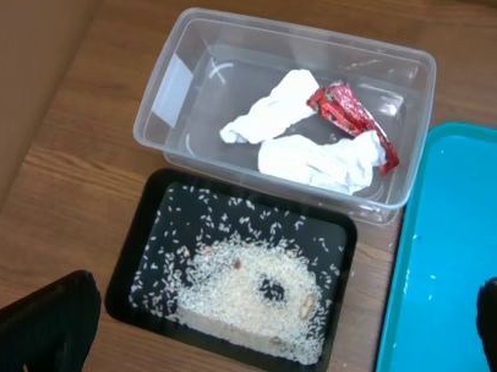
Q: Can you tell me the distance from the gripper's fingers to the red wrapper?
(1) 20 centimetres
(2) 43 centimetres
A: (2)
